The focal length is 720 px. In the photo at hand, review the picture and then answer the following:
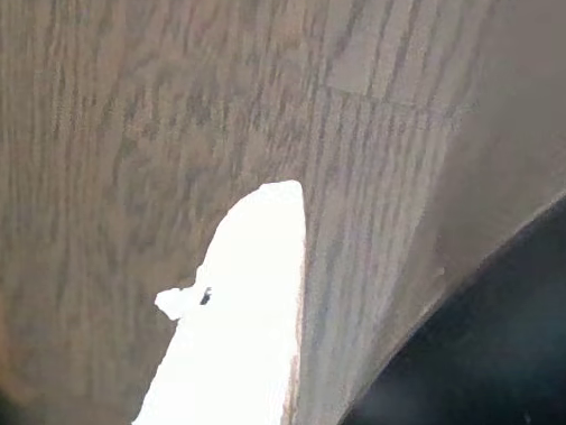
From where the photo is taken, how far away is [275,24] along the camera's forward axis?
0.46 m

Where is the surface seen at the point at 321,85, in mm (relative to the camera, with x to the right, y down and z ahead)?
(25, -79, 456)

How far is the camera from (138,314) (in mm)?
577

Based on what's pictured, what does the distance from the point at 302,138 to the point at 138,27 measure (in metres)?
0.13

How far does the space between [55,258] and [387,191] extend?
0.28 m

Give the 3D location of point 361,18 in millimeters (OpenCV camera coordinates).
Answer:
(47, -115, 433)

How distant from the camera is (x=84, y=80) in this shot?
1.710 ft

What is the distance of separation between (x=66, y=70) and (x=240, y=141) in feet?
0.45

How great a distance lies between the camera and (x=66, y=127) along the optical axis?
54.1cm

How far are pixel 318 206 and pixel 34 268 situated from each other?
0.26m

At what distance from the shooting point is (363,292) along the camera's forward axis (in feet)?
1.62

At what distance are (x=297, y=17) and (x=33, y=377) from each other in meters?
0.41

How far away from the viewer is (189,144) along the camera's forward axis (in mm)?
506

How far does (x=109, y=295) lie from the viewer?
0.58 metres

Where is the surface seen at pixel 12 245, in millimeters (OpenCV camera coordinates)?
(-218, 27, 603)

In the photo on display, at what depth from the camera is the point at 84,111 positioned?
1.739 feet

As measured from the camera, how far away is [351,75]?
17.58 inches

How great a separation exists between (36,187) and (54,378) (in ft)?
0.59
